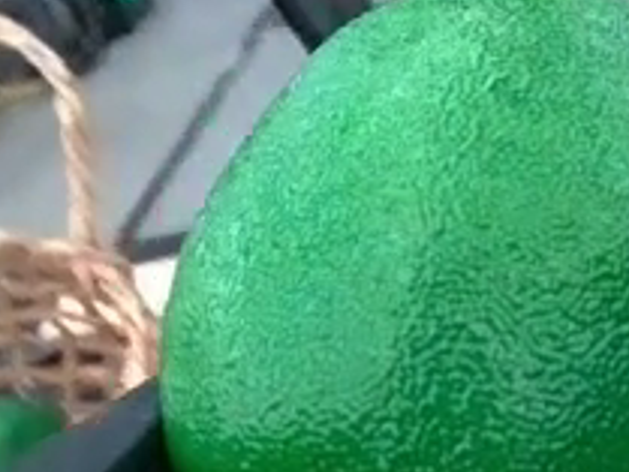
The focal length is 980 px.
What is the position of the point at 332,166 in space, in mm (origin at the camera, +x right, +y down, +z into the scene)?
(2, -6, 85)

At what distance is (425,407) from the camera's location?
7.8 centimetres

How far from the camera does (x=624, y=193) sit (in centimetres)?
8.0

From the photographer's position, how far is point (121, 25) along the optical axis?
4422 millimetres

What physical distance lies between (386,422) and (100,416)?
30 millimetres

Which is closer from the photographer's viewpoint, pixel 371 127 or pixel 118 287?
pixel 371 127

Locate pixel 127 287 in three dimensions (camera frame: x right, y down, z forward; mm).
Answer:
(-77, 21, 417)

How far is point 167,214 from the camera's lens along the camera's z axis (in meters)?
2.908

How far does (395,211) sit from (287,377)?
0.054 feet

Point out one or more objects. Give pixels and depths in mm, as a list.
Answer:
- large green lime-like fruit [474, 320]: 78 mm

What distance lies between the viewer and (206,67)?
12.618 feet

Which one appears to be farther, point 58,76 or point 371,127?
point 58,76

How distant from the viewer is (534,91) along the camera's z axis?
8.3 cm

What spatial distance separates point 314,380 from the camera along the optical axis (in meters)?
0.080

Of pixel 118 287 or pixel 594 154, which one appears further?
pixel 118 287

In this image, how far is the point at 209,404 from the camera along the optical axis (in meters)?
0.086

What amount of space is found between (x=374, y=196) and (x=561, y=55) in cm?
2.1

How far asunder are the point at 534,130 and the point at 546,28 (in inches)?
0.46
